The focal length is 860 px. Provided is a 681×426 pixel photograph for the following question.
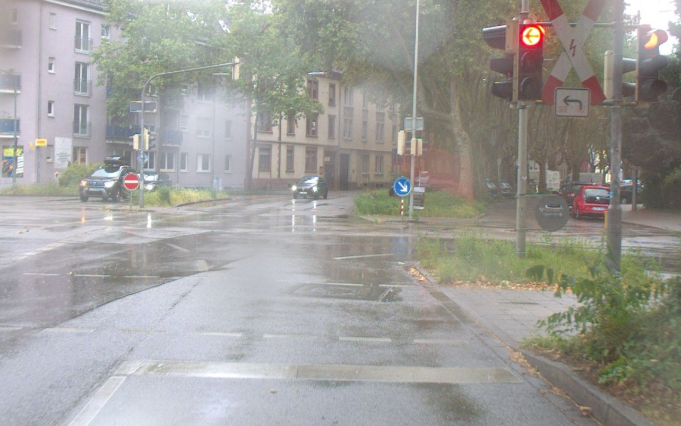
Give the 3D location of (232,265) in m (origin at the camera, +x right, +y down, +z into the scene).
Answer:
(-1.68, 0.77, 13.29)

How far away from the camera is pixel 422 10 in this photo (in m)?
34.7

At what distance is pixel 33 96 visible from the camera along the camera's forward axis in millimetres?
54570

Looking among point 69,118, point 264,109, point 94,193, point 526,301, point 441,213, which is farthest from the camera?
point 264,109

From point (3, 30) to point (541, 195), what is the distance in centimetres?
5110

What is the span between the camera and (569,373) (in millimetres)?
6404

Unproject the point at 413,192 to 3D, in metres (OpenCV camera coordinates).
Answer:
(2.58, -0.71, 30.49)

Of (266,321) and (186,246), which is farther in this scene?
(186,246)

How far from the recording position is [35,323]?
826cm

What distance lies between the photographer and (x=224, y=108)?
72.1m

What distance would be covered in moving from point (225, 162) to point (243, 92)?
717cm

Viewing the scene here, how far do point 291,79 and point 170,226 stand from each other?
127ft

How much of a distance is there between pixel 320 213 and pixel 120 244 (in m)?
7.80

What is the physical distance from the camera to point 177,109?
55.8 m

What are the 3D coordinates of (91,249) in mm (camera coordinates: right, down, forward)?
(-9346, 1312, 31844)

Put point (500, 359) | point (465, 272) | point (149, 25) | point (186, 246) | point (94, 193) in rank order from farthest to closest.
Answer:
1. point (149, 25)
2. point (94, 193)
3. point (186, 246)
4. point (465, 272)
5. point (500, 359)

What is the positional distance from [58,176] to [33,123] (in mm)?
5460

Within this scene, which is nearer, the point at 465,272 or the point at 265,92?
the point at 465,272

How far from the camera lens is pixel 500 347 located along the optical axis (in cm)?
785

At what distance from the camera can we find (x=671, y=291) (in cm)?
635

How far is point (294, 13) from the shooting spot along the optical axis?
121ft

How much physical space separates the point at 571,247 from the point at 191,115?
56.6m

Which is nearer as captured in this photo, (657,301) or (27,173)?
(657,301)
